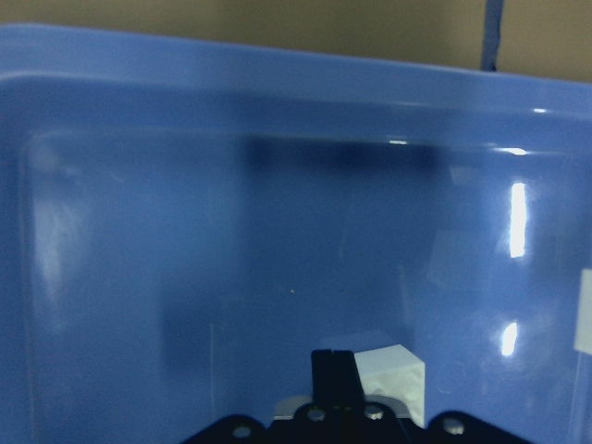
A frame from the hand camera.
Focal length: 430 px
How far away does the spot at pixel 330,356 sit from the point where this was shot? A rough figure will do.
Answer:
approx. 6 inches
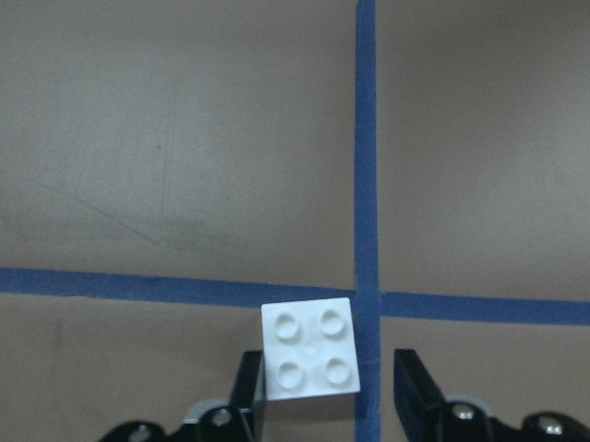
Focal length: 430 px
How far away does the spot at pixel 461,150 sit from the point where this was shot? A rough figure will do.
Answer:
approx. 8 inches
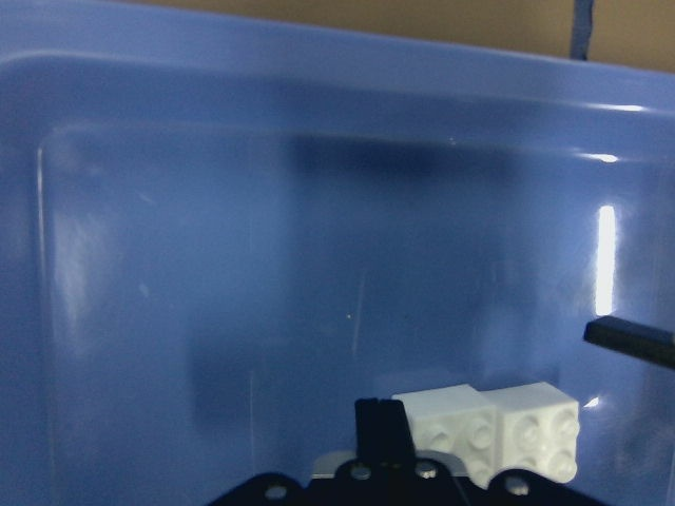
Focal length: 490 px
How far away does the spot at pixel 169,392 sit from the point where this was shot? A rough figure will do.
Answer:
approx. 6 inches
